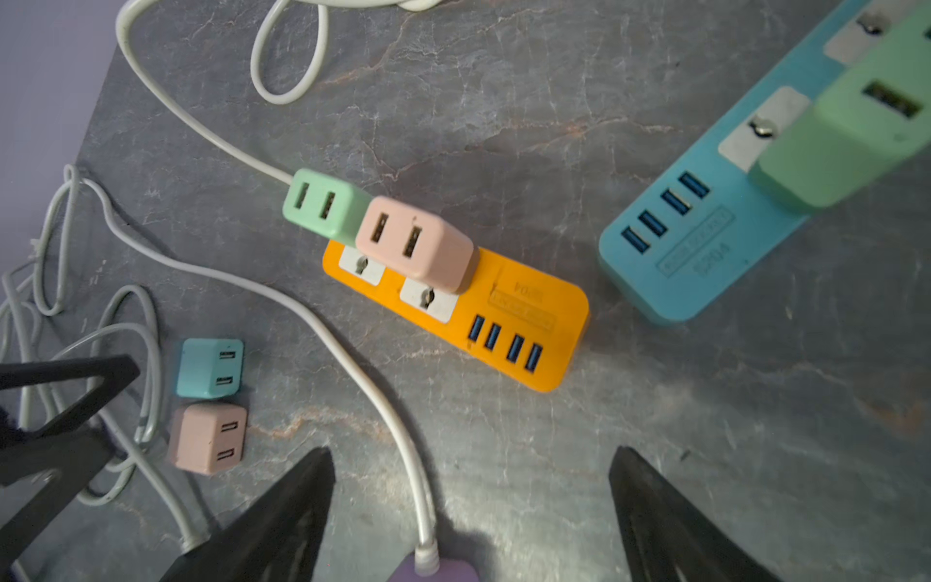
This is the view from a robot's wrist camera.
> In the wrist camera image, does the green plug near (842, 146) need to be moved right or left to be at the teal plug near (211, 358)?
left
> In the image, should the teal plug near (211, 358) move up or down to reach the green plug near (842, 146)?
up
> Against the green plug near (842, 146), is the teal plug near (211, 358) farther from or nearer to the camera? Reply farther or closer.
farther
